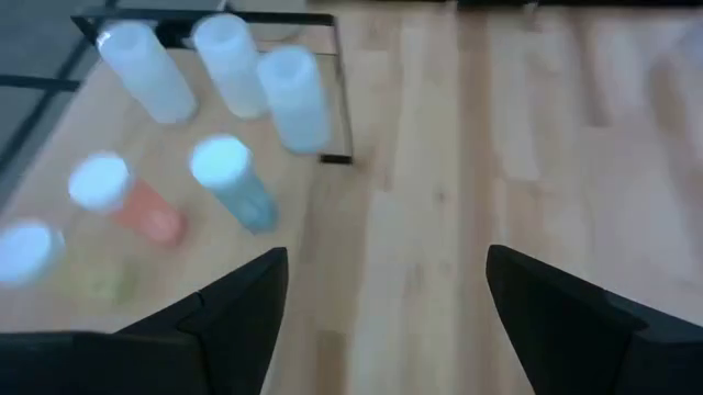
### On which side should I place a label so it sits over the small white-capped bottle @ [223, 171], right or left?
Left.

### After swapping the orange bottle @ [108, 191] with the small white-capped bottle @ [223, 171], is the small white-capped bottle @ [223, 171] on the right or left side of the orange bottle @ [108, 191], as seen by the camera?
Left.

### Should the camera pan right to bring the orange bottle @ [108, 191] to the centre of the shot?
No.

